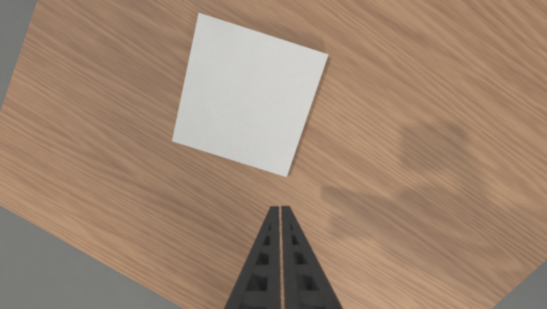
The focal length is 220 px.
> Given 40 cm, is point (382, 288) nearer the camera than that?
yep
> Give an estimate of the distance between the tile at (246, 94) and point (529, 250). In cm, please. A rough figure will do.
about 25 cm
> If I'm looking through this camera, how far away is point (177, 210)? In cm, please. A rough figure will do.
about 18 cm
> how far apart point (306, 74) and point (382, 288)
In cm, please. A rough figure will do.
about 19 cm
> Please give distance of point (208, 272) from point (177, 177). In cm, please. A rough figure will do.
about 9 cm
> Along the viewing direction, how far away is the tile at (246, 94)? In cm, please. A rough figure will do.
about 15 cm
